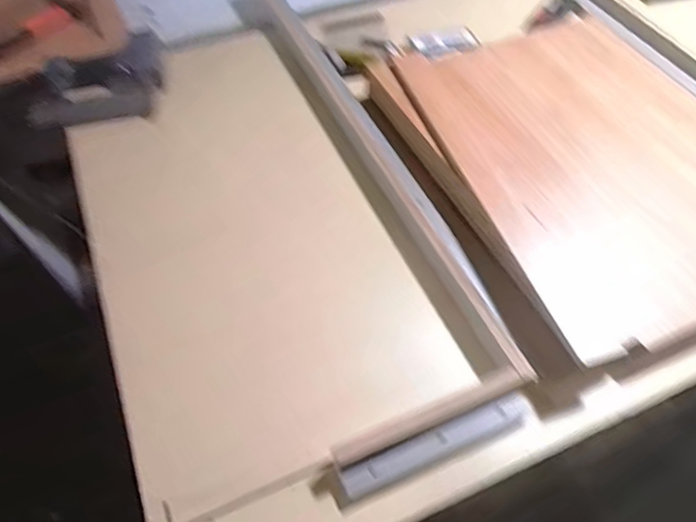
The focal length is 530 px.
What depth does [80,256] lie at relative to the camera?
4.353ft

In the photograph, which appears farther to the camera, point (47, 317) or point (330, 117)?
point (47, 317)

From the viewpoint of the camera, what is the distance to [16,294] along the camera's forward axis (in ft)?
5.273

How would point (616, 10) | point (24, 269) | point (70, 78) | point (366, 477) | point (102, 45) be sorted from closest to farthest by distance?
point (366, 477) → point (70, 78) → point (102, 45) → point (616, 10) → point (24, 269)

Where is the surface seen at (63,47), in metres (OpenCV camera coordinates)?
(-0.515, -0.386, 0.956)

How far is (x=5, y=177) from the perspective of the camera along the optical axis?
1176 millimetres

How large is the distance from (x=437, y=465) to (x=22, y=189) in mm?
1131

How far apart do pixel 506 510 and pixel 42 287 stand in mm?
1438

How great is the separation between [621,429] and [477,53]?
0.874 m

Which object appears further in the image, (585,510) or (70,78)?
(585,510)

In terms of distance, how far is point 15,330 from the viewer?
5.390ft

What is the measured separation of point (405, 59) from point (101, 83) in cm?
50.0

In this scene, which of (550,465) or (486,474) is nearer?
(486,474)

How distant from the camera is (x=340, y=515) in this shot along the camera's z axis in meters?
0.537

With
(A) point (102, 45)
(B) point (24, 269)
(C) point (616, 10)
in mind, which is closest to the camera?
(A) point (102, 45)

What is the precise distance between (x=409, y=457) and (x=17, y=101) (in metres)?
0.898

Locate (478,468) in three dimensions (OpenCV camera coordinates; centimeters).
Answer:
(13.9, 22.1, 56.1)

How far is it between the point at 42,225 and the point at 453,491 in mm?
1145

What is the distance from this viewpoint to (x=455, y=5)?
1.101 meters

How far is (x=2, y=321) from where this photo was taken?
1.636 metres

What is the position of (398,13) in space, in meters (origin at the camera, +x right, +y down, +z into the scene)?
(0.101, -0.495, 1.055)

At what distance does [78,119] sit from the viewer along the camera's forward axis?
84.9 cm

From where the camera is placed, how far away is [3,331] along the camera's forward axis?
5.389 feet
